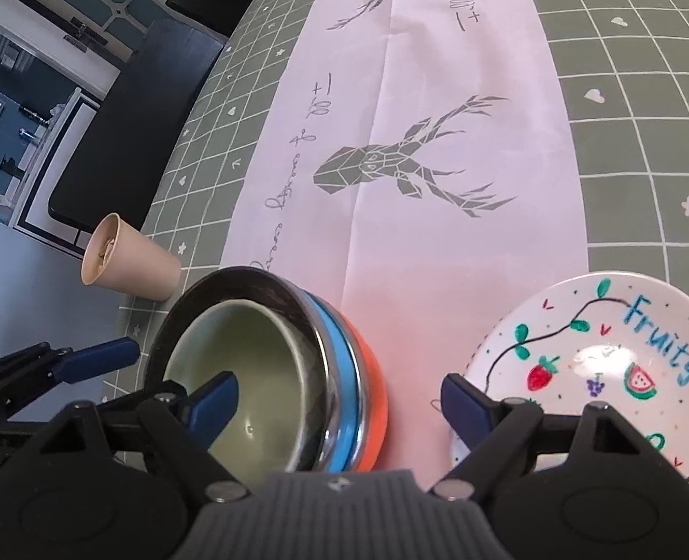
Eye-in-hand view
Work out how far the point at [574, 209] is from the point at [620, 23]. In m, please. Answer in JSON.
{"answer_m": 0.203}
From the viewpoint of this shot, is the point at [574, 209] under 0.3 m away? Answer in JSON.
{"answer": true}
What's the z-distance of the point at [546, 359] from the camera? In m, please. Answer in JSON.
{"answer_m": 0.164}
Work out how far the point at [93, 219] is from the point at [183, 38]. In m, please. Answer in JSON.
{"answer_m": 0.371}
